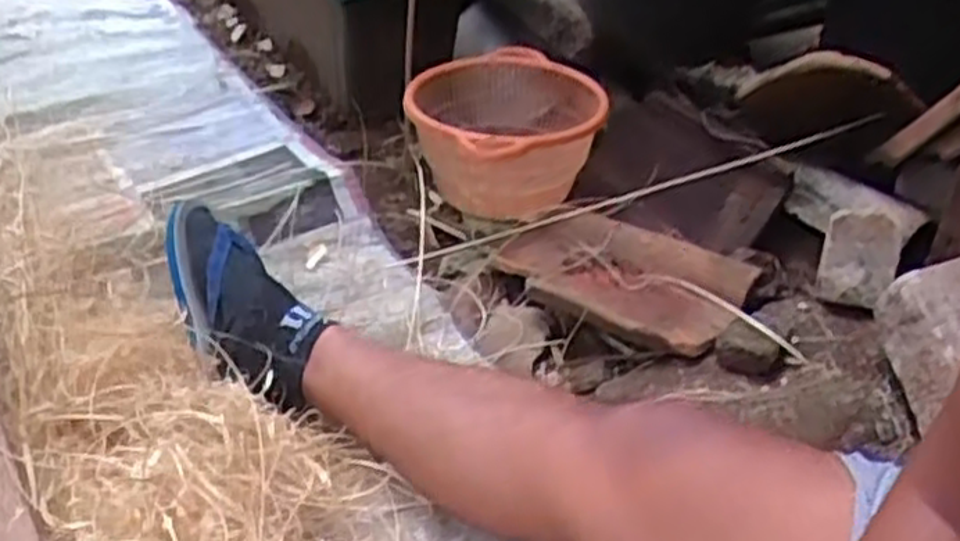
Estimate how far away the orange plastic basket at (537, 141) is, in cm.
125.1
